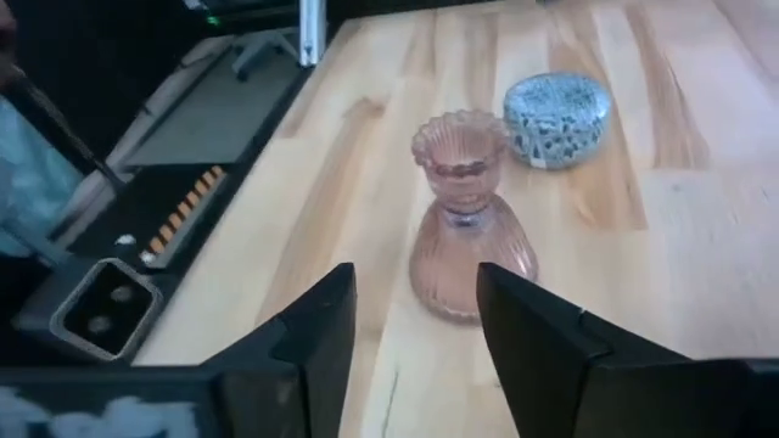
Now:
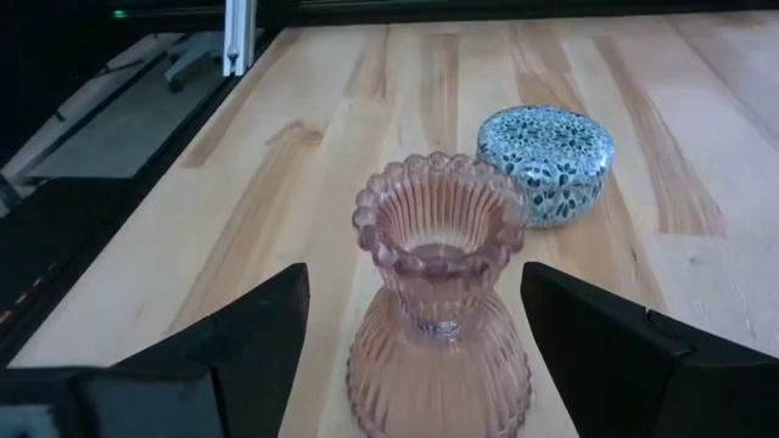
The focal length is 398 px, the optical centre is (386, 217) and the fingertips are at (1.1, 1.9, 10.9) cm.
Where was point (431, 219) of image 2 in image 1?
[459, 149]
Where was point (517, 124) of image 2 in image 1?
[535, 89]
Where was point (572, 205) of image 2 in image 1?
[575, 147]
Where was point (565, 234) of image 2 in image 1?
[574, 171]
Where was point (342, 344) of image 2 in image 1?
[405, 257]
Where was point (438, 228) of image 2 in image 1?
[463, 154]
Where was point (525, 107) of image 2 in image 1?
[545, 75]
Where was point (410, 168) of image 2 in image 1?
[445, 120]
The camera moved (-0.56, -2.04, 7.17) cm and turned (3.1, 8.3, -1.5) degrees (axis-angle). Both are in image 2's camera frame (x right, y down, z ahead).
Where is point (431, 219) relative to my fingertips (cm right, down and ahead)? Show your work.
In image 1: (459, 149)
Lens distortion: small
Corrected for the turn = (459, 149) rotated by (-3.1, -8.3, 1.5) degrees = (402, 173)
Disparity in y = 173 - 219 = -46 px
Pixels from centre = 173 - 217 = -44 px
Depth = (focal length * move down - pixels from centre * move ahead) / disparity = (398 * (-2.04) - (-44) * 7.17) / (-46) = (-811.92 - (-315.48)) / (-46) = -496.44 / (-46) = 10.8 cm
Right of the camera = (x - centre x) * depth / focal length = (431 - 386) * 10.8 / 398 = 1.2 cm
Down from the camera = (y - centre y) * depth / focal length = (219 - 217) * 10.8 / 398 = 0.1 cm
From the fingertips = (right, down, depth) - fingertips = (1.2, 0.1, 10.8) - (1.1, 1.9, 10.9) = (0.1, -1.8, -0.1) cm
Is that point where the fingertips would close? maybe
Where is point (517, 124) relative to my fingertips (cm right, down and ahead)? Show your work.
In image 1: (535, 89)
Lens distortion: small
Corrected for the turn = (535, 89) rotated by (-3.1, -8.3, 1.5) degrees = (473, 120)
Disparity in x = 473 - 517 = -44 px
Pixels from centre = 473 - 386 = 87 px
Depth = (focal length * move right - pixels from centre * move ahead) / disparity = (398 * (-0.56) - 87 * 7.17) / (-44) = (-222.88 - 623.79) / (-44) = -846.67 / (-44) = 19.2 cm
Right of the camera = (x - centre x) * depth / focal length = (517 - 386) * 19.2 / 398 = 6.3 cm
Down from the camera = (y - centre y) * depth / focal length = (124 - 217) * 19.2 / 398 = -4.5 cm
From the fingertips = (right, down, depth) - fingertips = (6.3, -4.5, 19.2) - (1.1, 1.9, 10.9) = (5.2, -6.4, 8.3) cm
Is that point where the fingertips would close? no
